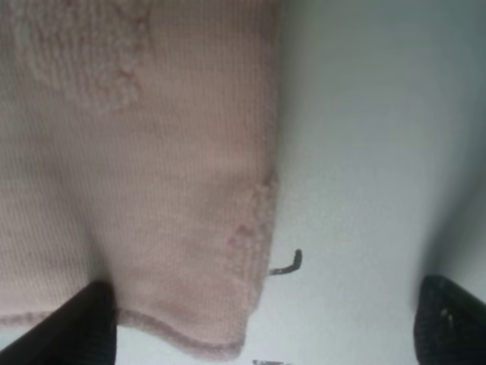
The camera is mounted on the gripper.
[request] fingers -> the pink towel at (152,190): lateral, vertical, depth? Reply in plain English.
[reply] I'd say 2.6 centimetres to the left, 3.3 centimetres up and 0.3 centimetres back.
